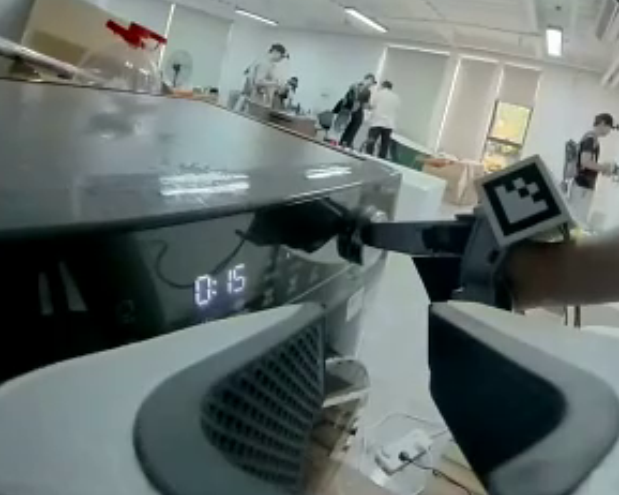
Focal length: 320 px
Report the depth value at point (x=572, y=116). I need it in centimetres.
349 centimeters
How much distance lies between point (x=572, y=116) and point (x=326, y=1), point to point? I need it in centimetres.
432 centimeters
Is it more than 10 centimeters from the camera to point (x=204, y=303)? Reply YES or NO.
YES
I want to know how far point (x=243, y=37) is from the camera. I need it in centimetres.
470 centimeters
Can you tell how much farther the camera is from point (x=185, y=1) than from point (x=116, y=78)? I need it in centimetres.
354 centimeters
